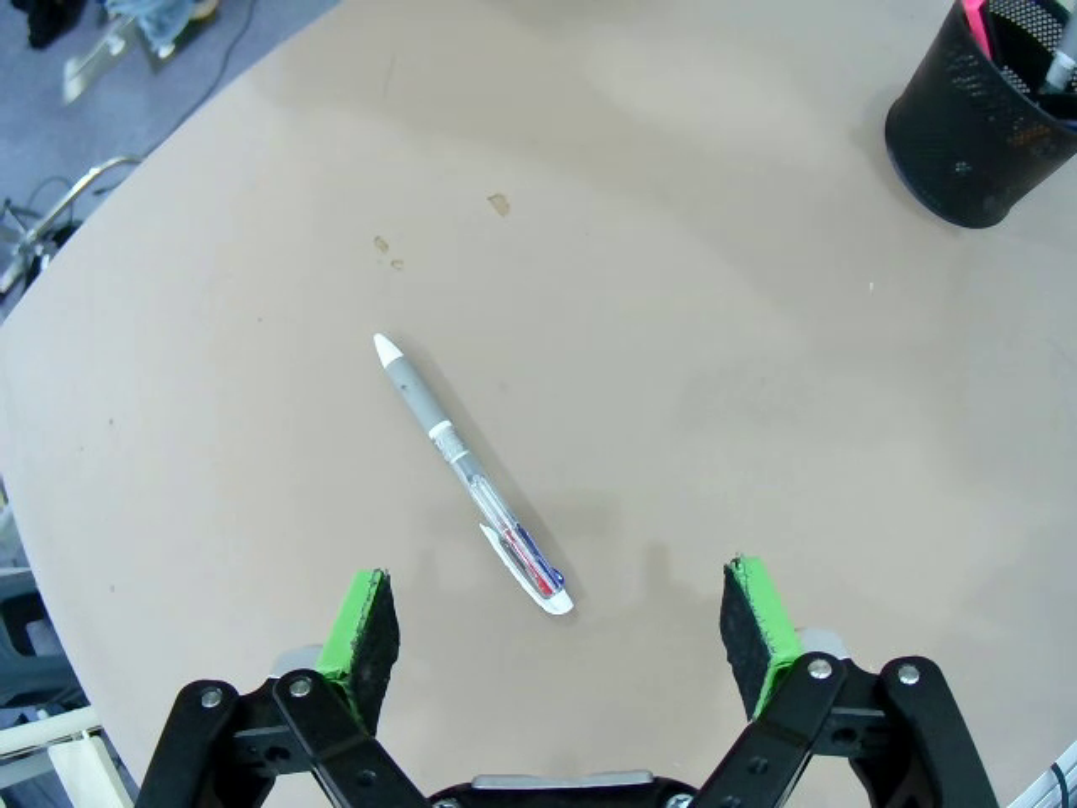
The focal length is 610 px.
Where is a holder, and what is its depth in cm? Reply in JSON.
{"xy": [980, 105], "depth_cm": 16.3}
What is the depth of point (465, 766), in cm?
23.8
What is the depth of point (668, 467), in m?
0.240
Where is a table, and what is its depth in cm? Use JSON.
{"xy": [707, 337], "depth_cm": 24.3}
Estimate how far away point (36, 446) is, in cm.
29.2
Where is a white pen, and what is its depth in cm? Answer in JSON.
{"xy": [468, 480], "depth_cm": 24.4}
